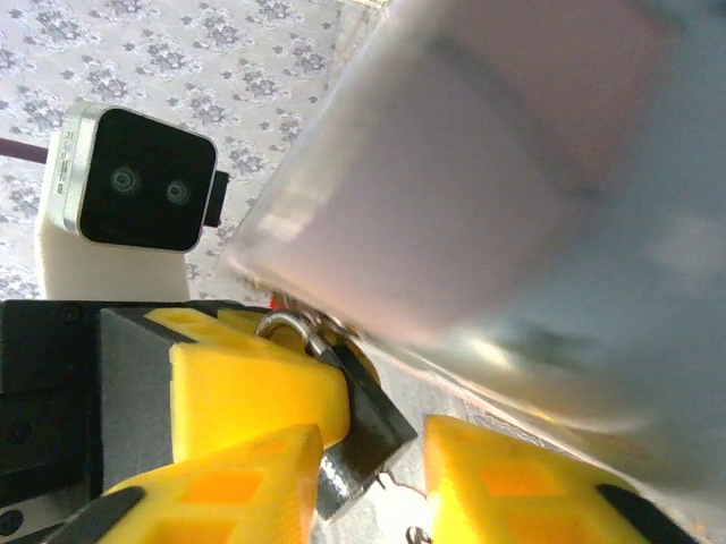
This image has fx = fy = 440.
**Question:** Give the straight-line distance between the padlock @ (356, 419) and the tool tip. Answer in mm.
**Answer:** 6mm

